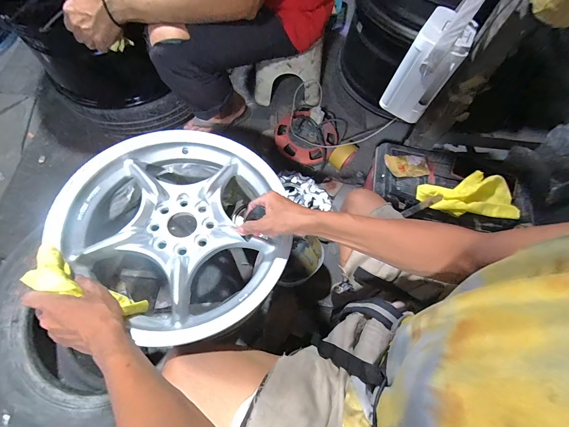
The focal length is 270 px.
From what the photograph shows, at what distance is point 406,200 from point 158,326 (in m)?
0.603

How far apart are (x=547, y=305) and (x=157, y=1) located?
2.261 feet

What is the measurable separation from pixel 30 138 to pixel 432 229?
1.234 meters

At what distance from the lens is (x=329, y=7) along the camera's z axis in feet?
2.495

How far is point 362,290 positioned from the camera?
545 millimetres

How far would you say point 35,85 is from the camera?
97.7 cm

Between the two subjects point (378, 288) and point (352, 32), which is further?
point (352, 32)

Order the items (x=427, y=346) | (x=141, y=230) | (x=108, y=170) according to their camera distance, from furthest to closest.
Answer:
1. (x=108, y=170)
2. (x=141, y=230)
3. (x=427, y=346)

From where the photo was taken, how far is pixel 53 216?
0.458 metres

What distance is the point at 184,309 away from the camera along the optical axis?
1.437ft

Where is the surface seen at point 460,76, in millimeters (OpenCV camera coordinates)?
(365, -283, 560)

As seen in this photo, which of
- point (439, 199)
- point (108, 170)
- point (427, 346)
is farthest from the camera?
point (439, 199)

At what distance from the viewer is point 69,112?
0.946 m

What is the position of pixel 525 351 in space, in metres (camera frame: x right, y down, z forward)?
(0.174, 0.100, 0.195)

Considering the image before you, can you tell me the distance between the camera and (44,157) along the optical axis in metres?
0.888

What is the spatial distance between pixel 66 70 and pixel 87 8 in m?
0.353

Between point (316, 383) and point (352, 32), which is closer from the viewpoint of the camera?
point (316, 383)

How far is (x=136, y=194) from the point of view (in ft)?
1.916

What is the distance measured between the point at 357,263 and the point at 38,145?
3.568 feet

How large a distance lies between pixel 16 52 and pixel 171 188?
108.0 cm

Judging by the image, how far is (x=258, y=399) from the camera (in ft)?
1.239

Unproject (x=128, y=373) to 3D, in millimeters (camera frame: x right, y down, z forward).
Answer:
(-161, 165, 279)

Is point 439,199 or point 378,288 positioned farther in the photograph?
point 439,199
